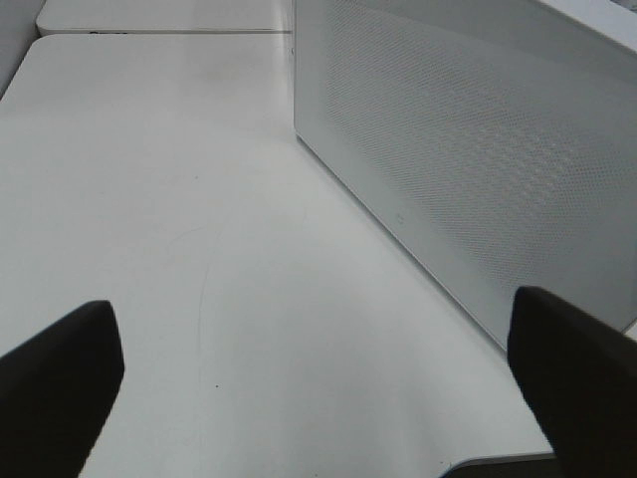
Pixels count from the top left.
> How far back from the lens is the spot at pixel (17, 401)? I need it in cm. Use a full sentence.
The distance from the camera to the spot at pixel (17, 401) is 8.2 cm.
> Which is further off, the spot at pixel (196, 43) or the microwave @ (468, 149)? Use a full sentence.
Comparing the spot at pixel (196, 43) with the microwave @ (468, 149), the object at greater depth is the spot at pixel (196, 43).
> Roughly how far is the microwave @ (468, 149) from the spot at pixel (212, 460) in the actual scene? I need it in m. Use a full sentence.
A straight line from the microwave @ (468, 149) to the spot at pixel (212, 460) would be 0.269 m long.
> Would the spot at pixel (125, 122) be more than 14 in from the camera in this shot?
Yes.
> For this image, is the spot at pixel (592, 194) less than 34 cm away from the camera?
Yes.
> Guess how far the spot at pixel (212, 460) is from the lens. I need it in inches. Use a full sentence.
From the lens, the spot at pixel (212, 460) is about 13.0 in away.
